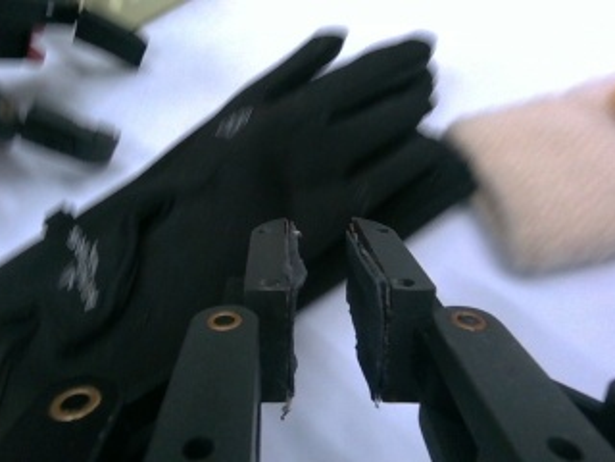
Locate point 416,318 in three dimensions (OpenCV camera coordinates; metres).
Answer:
(0.018, 0.015, 0.072)

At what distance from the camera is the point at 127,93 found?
24.4 cm

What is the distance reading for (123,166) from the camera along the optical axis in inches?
8.28

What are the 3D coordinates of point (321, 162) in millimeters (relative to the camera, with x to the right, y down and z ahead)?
(6, -28, 173)

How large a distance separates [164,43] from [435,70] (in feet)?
0.56

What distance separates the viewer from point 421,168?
0.17m

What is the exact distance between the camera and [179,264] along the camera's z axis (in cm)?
16.3

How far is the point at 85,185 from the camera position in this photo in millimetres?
206

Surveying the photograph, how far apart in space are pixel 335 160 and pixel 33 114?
0.442 feet

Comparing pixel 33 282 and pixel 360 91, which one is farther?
pixel 360 91

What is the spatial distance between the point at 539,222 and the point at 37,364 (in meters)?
0.18

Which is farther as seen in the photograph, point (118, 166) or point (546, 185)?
point (118, 166)

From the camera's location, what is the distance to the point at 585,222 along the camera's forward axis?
0.488ft

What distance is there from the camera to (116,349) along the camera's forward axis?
0.14 meters

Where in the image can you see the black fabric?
(262, 183)

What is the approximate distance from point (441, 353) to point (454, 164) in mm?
124

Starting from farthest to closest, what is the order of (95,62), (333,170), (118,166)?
1. (95,62)
2. (118,166)
3. (333,170)

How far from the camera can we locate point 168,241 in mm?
168
